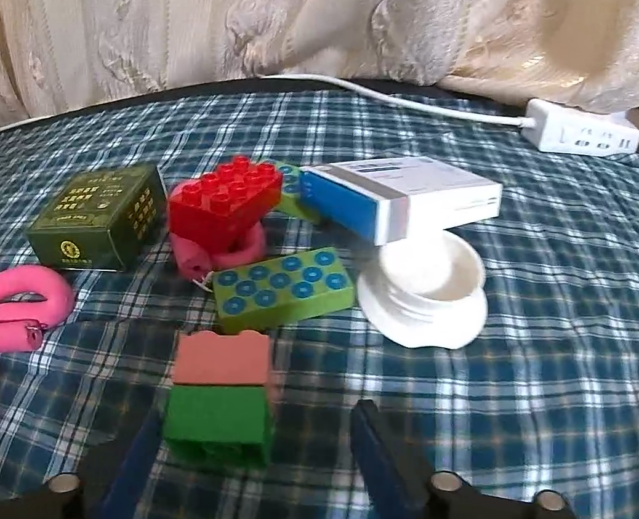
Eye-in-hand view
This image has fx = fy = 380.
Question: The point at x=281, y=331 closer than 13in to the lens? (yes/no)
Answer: Yes.

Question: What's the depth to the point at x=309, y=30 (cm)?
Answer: Approximately 34.6cm.

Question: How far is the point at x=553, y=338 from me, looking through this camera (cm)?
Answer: Approximately 16.1cm.

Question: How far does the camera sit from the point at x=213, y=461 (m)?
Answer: Approximately 0.115m.

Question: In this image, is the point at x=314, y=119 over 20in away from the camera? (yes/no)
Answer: No.

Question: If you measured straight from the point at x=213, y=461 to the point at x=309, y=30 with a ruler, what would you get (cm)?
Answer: Approximately 38.9cm.

